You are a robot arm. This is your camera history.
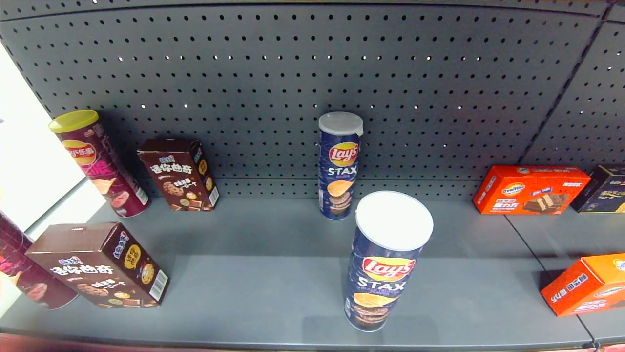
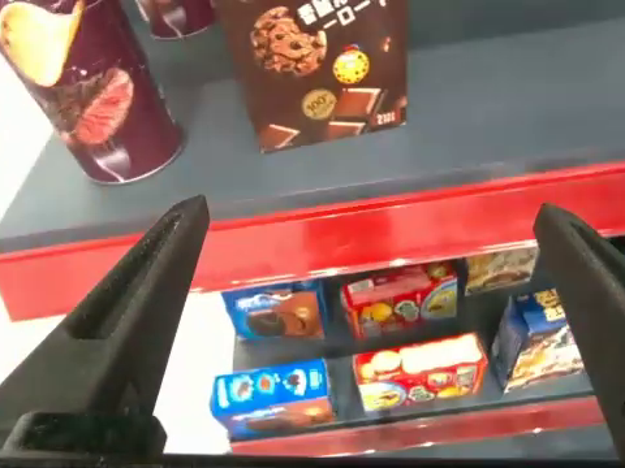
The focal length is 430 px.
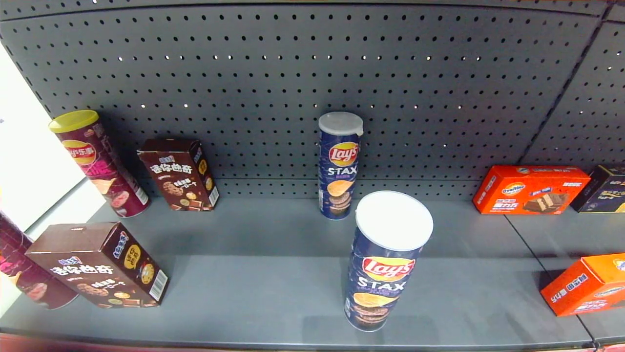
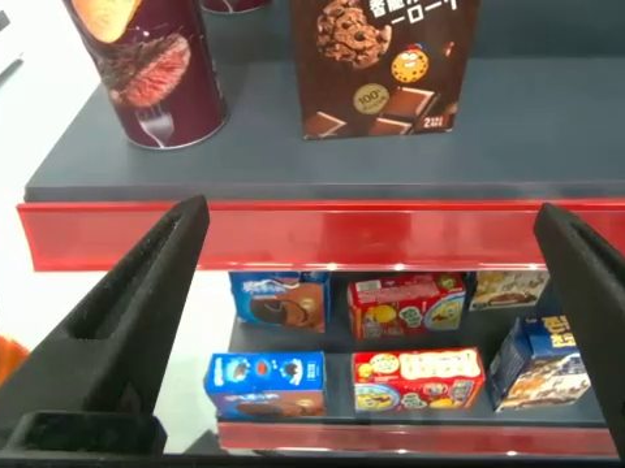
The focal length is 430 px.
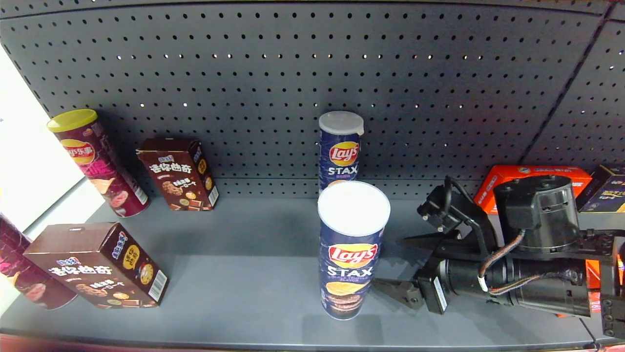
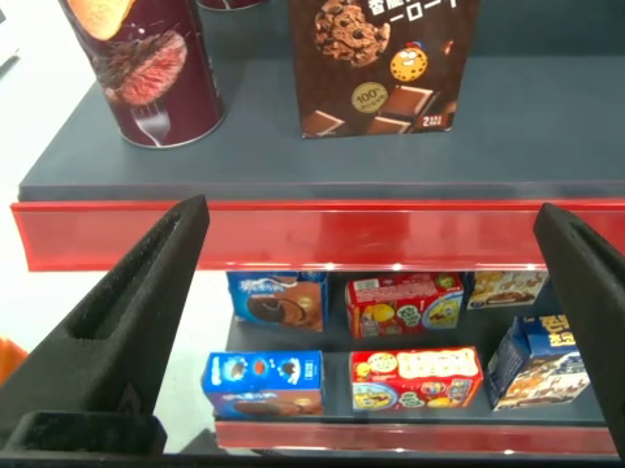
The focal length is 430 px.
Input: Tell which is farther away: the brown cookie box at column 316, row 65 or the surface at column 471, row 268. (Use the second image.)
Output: Of the pair the brown cookie box at column 316, row 65 and the surface at column 471, row 268, the one farther out is the surface at column 471, row 268.
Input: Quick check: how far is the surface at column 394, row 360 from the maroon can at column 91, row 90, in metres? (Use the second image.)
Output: The distance separating the surface at column 394, row 360 and the maroon can at column 91, row 90 is roughly 0.378 metres.
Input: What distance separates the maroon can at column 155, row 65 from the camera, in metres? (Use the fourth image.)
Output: From the lens, the maroon can at column 155, row 65 is about 0.215 metres away.
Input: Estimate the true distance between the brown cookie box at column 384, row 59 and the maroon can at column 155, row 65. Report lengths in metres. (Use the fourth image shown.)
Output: The real-world distance between the brown cookie box at column 384, row 59 and the maroon can at column 155, row 65 is approximately 0.113 metres.
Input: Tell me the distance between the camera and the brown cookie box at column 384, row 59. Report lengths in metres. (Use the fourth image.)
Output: From the lens, the brown cookie box at column 384, row 59 is about 0.209 metres away.
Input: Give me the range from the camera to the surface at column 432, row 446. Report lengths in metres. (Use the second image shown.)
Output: The z-distance from the camera to the surface at column 432, row 446 is 0.510 metres.
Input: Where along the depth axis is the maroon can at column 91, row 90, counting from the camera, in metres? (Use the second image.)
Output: The estimated depth of the maroon can at column 91, row 90 from the camera is 0.211 metres.
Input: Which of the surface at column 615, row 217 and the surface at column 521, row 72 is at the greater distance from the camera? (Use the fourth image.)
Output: Of the surface at column 615, row 217 and the surface at column 521, row 72, the one farther from the camera is the surface at column 521, row 72.
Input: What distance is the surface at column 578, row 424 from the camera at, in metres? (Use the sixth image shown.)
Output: The camera's distance to the surface at column 578, row 424 comes out to 0.473 metres.
